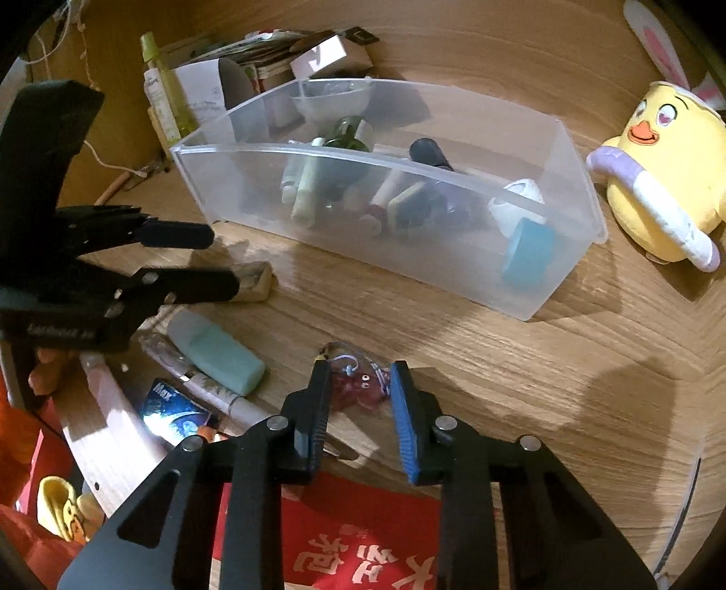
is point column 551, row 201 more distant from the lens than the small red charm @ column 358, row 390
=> yes
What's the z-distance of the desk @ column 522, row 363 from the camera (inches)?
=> The camera is 4.9 inches from the desk @ column 522, row 363.
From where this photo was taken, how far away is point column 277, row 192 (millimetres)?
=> Depth: 149 millimetres.
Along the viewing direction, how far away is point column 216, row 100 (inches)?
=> The depth is 9.1 inches.
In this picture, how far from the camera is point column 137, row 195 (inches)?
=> Maybe 11.2 inches.
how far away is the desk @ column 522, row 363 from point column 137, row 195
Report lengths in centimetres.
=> That's roughly 46.5 centimetres.
